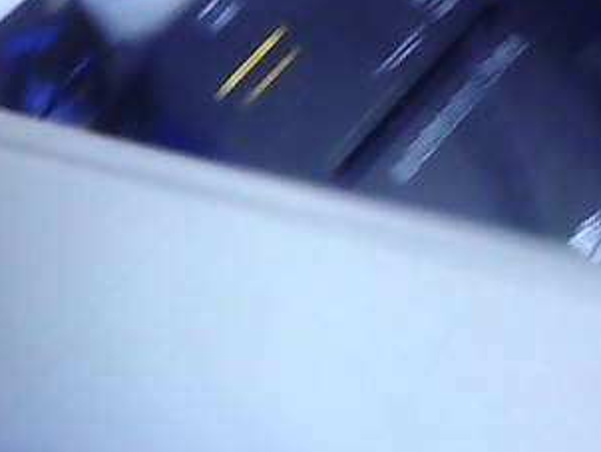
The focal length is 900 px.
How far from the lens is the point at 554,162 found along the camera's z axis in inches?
29.42

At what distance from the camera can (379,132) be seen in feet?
2.316

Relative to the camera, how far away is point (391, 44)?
28.91 inches

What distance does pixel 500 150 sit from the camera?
2.407ft

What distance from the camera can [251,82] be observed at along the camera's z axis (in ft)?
2.256

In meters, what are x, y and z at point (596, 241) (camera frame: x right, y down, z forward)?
(0.227, 0.013, 0.732)

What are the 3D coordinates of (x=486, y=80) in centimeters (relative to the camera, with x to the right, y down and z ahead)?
(14.9, -11.7, 75.3)

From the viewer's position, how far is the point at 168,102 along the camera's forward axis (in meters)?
0.667

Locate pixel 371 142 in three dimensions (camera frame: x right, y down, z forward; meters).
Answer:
(0.053, -0.064, 0.701)

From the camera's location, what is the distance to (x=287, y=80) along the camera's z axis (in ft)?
2.287

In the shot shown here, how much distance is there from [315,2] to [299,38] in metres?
0.036

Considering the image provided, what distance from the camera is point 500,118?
744 mm

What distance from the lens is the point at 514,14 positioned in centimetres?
78.2
